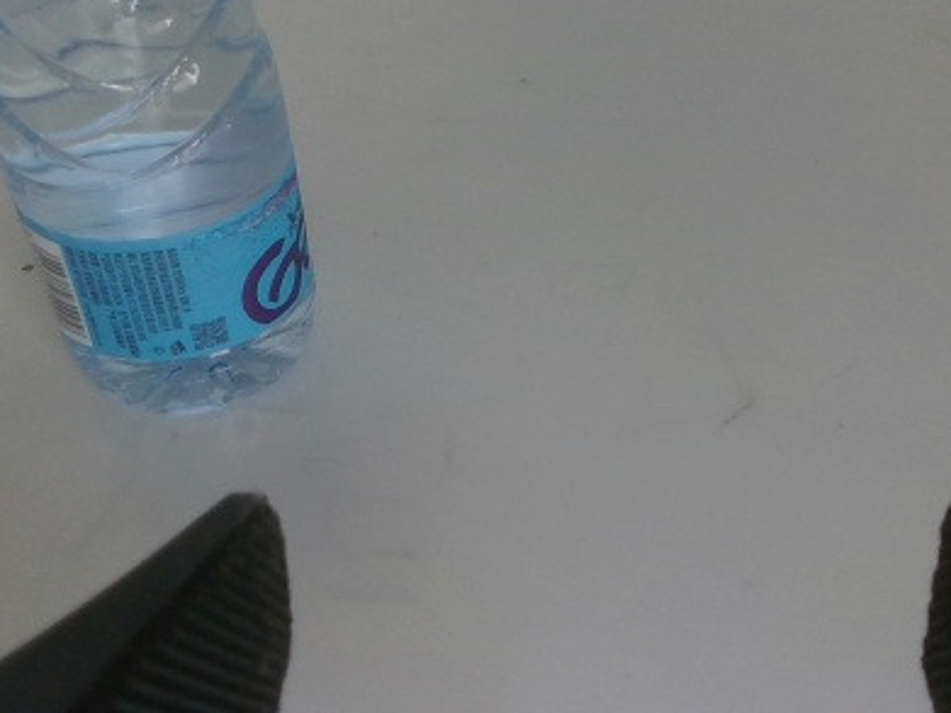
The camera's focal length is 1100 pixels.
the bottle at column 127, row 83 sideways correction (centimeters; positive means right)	-9.5
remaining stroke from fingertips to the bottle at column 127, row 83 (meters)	0.124
